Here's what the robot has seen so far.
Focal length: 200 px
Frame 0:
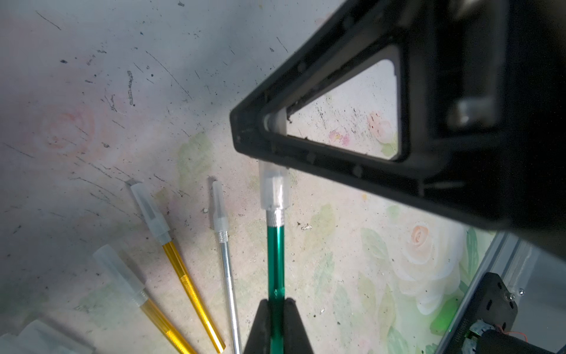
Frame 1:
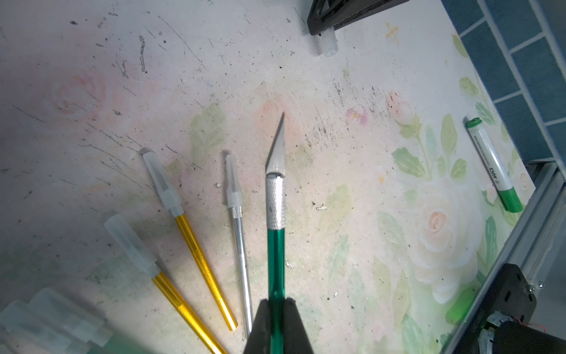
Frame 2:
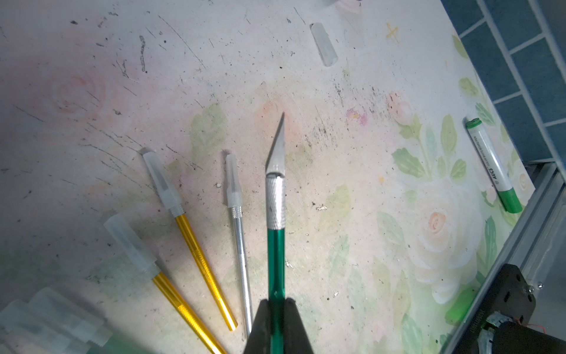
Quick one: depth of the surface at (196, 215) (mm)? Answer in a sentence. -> The distance between the camera and the surface at (196, 215) comes out to 155 mm.
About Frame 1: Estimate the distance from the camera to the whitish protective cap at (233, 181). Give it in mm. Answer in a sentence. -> Measured from the camera, the whitish protective cap at (233, 181) is 158 mm away.
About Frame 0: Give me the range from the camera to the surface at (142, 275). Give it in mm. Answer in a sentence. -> The surface at (142, 275) has a depth from the camera of 149 mm.
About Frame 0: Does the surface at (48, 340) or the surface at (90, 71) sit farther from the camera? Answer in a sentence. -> Given the surface at (48, 340) and the surface at (90, 71), the farther one from the lens is the surface at (90, 71).
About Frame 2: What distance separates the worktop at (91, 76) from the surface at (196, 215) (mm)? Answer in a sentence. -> Between the worktop at (91, 76) and the surface at (196, 215), the distance is 116 mm.
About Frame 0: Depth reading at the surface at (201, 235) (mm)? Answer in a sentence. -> In camera coordinates, the surface at (201, 235) has a depth of 165 mm.
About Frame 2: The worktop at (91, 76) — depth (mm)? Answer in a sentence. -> The camera sees the worktop at (91, 76) at a depth of 139 mm.
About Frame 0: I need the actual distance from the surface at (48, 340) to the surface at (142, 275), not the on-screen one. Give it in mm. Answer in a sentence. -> As the crow flies, the surface at (48, 340) to the surface at (142, 275) is 60 mm.
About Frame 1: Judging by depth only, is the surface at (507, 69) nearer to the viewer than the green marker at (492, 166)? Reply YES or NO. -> NO
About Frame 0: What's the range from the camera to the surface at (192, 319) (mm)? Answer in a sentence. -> The camera depth at the surface at (192, 319) is 157 mm.
